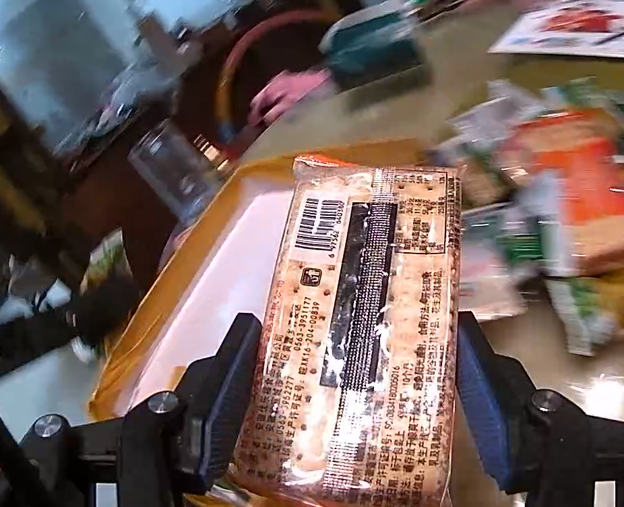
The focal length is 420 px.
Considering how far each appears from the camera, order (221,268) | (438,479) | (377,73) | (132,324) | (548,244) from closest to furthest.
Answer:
(438,479) → (548,244) → (132,324) → (221,268) → (377,73)

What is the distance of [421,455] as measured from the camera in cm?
9.6

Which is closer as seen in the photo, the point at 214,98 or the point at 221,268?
the point at 221,268

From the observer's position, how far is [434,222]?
0.128 meters

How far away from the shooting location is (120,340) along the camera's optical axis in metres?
0.361

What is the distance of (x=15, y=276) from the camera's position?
6.255 ft

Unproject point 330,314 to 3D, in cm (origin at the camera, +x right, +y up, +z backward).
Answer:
(0.5, -1.8, -11.9)

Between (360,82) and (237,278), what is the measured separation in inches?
13.26

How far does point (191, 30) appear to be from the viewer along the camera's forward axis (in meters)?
1.340

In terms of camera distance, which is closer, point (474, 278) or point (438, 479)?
point (438, 479)

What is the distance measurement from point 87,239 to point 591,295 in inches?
54.59

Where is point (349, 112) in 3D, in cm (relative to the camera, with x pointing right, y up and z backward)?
(5.4, 21.0, -59.6)

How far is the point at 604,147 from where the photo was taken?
0.218 m

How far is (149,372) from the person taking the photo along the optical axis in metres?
0.377

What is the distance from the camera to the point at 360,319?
117 mm

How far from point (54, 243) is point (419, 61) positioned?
1.260 meters

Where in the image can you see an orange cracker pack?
(366, 336)

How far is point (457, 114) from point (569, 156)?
0.211 m
